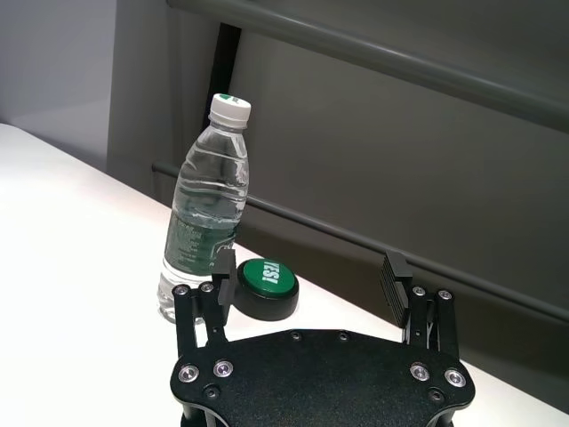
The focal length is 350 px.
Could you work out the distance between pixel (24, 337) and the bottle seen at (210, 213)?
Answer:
18.8 centimetres
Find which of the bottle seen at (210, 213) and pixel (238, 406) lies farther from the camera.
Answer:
the bottle seen at (210, 213)
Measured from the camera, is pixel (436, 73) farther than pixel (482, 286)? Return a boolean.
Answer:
false
